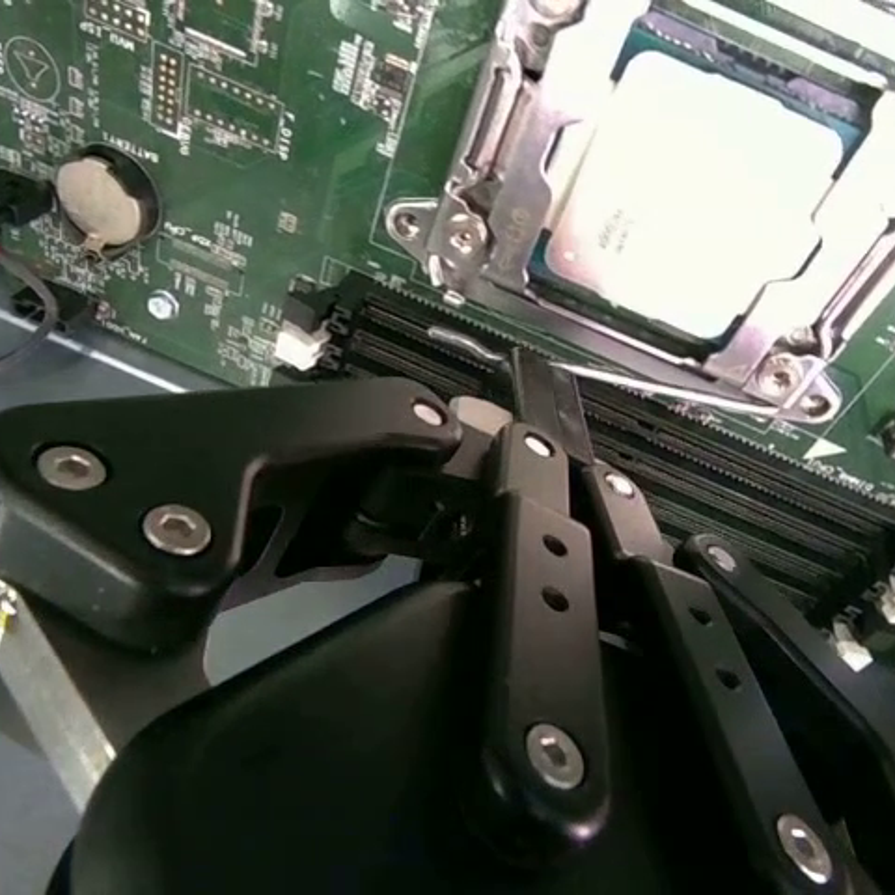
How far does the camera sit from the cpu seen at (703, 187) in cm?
The z-distance from the camera to the cpu seen at (703, 187) is 13cm.
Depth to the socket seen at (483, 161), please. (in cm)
From where the picture was taken, the socket seen at (483, 161) is about 14cm away.
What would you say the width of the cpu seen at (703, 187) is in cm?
The estimated width of the cpu seen at (703, 187) is 4cm.
